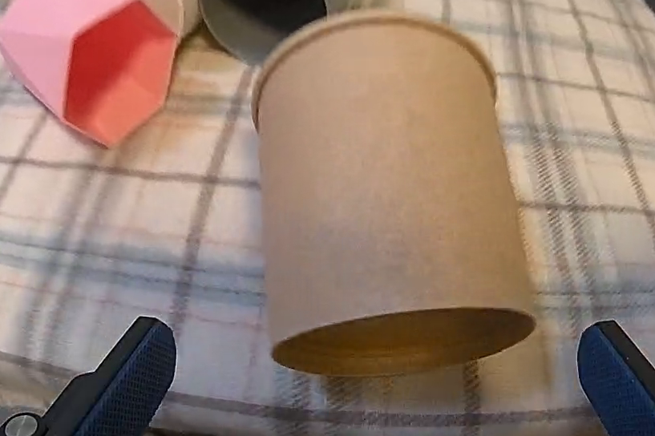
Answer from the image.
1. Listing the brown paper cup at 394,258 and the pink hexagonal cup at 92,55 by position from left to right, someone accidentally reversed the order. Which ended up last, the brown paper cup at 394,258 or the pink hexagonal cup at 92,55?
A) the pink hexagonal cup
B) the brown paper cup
A
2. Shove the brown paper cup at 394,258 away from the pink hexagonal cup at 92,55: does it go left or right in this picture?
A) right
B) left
A
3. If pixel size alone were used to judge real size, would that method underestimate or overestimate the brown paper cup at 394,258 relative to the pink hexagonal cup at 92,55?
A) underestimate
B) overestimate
B
